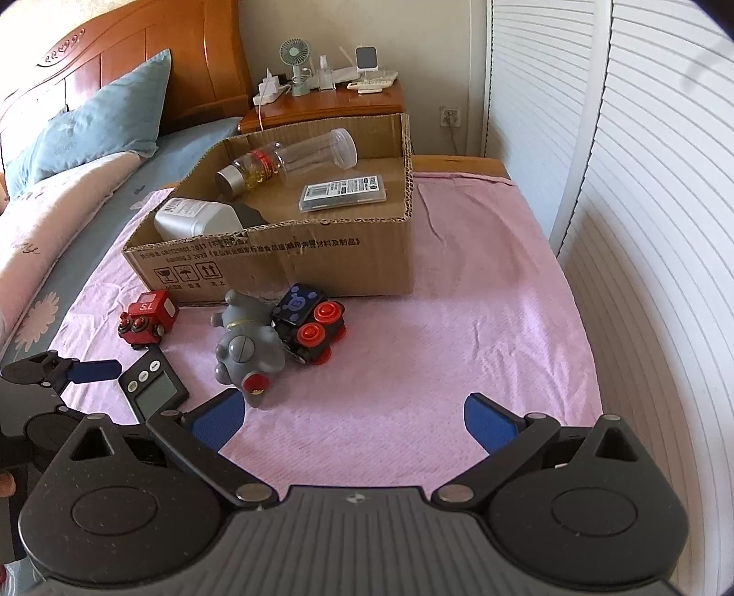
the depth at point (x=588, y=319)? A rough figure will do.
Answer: about 494 mm
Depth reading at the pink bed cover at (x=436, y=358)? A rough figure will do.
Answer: about 236 mm
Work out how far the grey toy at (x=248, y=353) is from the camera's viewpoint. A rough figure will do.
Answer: about 203 mm
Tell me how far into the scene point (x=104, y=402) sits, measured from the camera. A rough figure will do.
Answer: about 242 mm
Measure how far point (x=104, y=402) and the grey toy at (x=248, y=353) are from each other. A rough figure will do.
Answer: about 174 mm
